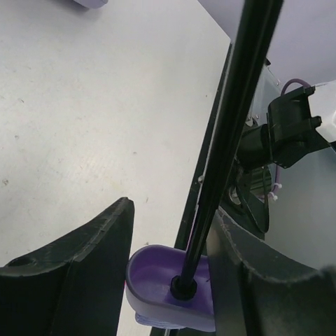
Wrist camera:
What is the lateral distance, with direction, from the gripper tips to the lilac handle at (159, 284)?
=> Left by 0.003m.
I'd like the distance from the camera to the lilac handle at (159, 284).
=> 0.145m.
